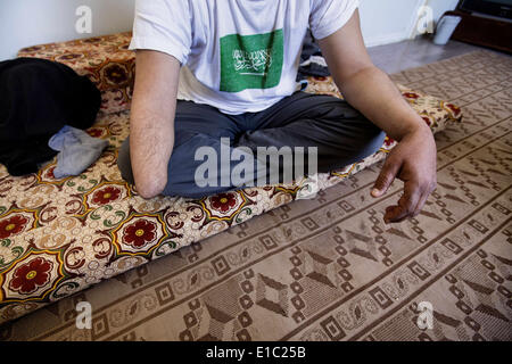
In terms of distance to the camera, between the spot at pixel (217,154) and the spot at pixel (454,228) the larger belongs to the spot at pixel (454,228).
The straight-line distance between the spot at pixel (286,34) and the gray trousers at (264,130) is 25 centimetres.
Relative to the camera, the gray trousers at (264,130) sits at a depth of 81 centimetres.
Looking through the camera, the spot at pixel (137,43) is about 58 centimetres away.
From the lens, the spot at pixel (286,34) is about 78 centimetres away.
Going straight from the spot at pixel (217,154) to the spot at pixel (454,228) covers 72 centimetres.
